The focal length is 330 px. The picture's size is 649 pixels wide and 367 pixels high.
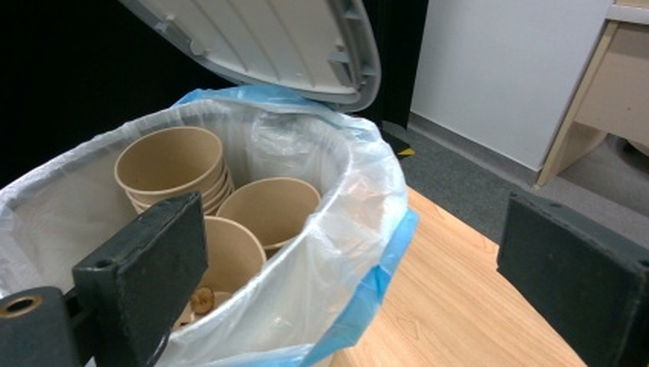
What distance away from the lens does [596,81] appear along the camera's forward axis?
113.2 cm

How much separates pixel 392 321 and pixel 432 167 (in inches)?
51.05

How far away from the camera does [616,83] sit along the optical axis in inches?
43.00

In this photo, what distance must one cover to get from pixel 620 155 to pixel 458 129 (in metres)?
0.750

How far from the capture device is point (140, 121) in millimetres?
264

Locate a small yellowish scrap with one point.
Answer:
(199, 300)

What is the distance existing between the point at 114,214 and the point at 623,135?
1503 mm

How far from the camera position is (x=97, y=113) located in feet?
2.087

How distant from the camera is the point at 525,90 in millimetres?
1316

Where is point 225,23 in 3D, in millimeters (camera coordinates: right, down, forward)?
(-64, -104, 215)

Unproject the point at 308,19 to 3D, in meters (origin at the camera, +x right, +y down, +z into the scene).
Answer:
(-0.008, -0.085, 0.171)

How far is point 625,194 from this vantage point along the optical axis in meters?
1.357

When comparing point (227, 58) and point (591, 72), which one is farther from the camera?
point (591, 72)

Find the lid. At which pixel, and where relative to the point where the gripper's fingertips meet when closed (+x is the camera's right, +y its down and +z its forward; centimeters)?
(268, 37), offset (-4.3, -9.8, 9.4)

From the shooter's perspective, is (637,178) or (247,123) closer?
(247,123)

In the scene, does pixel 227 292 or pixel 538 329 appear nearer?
pixel 227 292

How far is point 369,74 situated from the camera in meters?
0.177

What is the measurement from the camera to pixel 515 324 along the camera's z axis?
36.7 cm

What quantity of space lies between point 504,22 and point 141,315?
61.28 inches
